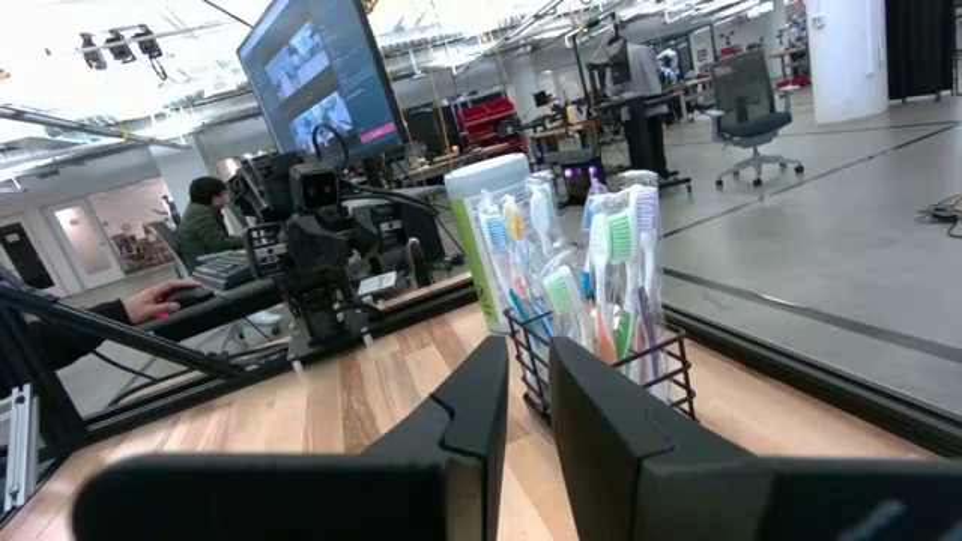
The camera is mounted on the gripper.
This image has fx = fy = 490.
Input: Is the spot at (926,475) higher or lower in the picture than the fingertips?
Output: lower
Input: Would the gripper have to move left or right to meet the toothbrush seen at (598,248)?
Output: right
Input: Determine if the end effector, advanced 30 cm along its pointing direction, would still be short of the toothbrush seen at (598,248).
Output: no
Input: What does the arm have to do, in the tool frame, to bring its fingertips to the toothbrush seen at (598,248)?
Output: 6.3 cm to the right / 3.9 cm down / 19.8 cm forward
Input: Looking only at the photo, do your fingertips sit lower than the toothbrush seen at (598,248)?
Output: yes
